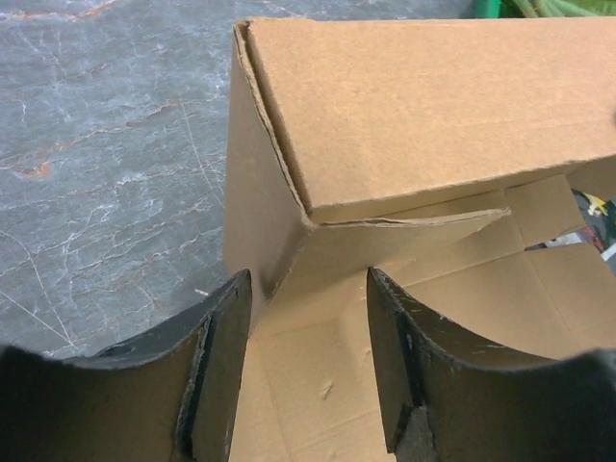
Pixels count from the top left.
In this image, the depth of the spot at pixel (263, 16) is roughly 37.8 centimeters.
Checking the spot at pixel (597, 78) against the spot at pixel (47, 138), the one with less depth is the spot at pixel (597, 78).
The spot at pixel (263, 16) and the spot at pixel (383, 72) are 32.4 centimeters apart.
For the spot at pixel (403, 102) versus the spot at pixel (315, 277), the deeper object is the spot at pixel (315, 277).
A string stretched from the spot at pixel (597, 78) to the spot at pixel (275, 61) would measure 12.2 centimeters.
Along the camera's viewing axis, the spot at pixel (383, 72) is 11.2 centimeters out.
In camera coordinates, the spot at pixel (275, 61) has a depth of 10.3 centimeters.
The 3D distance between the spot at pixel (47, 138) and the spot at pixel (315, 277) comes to 23.9 centimeters.
